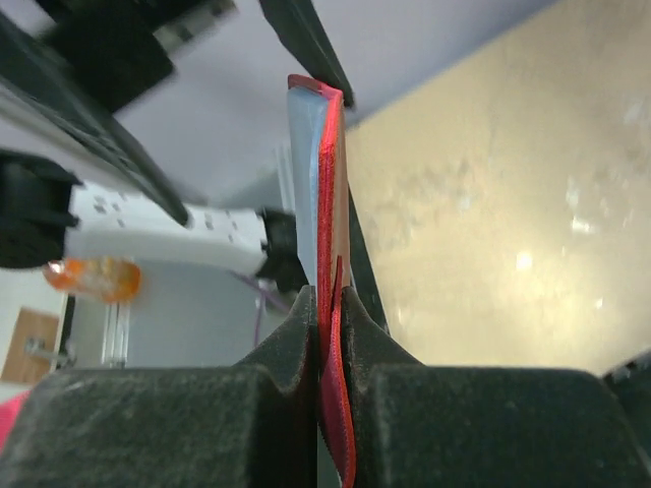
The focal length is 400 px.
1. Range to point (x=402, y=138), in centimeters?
Around 61.5 cm
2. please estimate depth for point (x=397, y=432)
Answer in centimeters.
Around 3.1 cm
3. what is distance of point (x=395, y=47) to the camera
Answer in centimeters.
Around 60.4 cm
